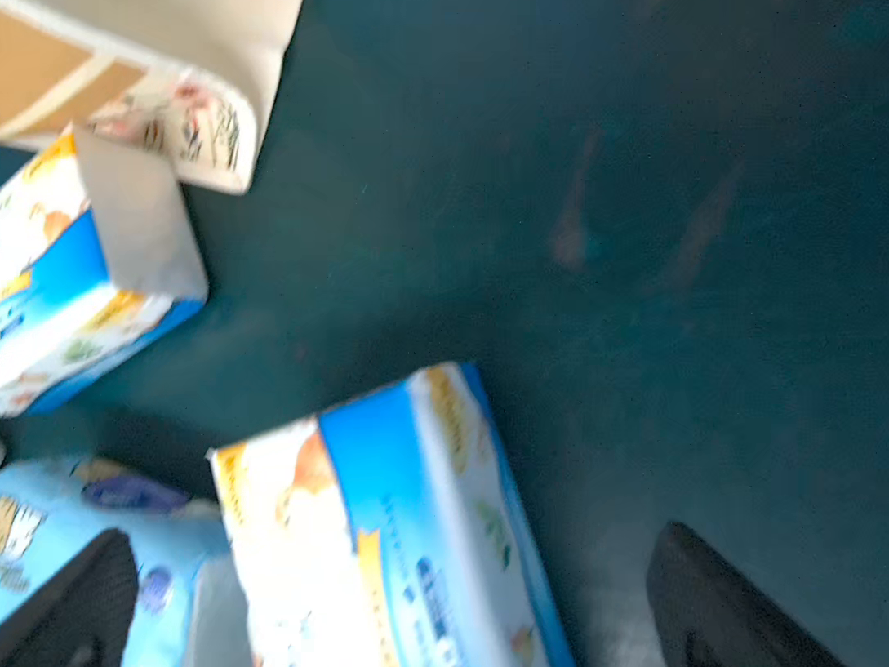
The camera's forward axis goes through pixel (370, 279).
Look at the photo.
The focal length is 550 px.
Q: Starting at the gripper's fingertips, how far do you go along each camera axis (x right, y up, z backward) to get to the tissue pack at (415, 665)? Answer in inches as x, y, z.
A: (0.4, -2.3, -2.3)
